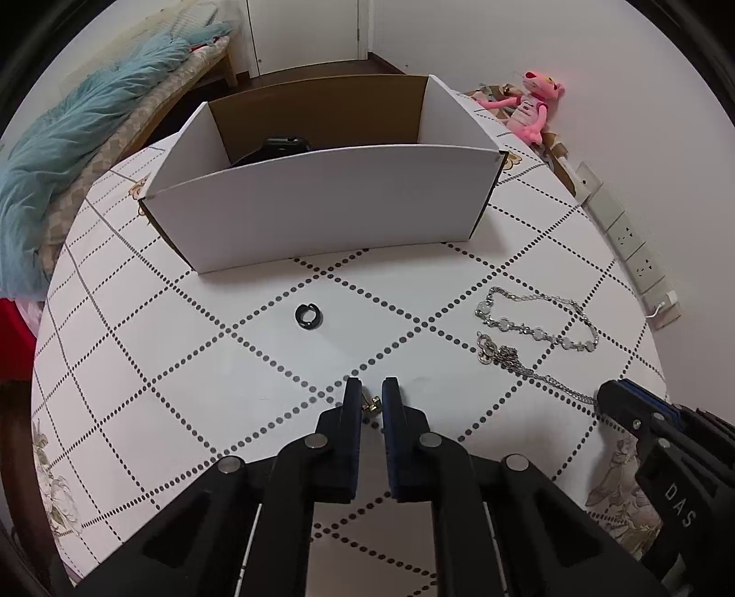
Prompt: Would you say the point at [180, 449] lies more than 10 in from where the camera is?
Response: No

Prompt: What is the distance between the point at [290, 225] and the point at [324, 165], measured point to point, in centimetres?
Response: ~4.2 cm

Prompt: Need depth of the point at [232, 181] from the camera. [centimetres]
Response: ~10.3 cm

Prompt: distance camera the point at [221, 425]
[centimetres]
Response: ~12.2 cm

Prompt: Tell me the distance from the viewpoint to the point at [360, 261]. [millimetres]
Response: ~164 mm

